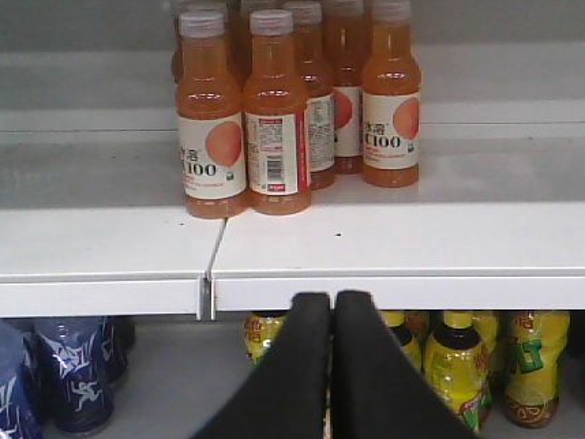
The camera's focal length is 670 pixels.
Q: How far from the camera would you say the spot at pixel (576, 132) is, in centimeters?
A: Roughly 85.6 cm
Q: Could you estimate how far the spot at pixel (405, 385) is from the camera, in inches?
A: Roughly 3.4 in
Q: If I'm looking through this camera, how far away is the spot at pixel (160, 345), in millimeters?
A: Roughly 994 mm
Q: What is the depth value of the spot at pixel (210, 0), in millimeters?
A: Roughly 707 mm
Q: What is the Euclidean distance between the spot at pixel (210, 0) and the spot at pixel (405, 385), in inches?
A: Roughly 26.7 in
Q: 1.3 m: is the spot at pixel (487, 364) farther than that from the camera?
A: No
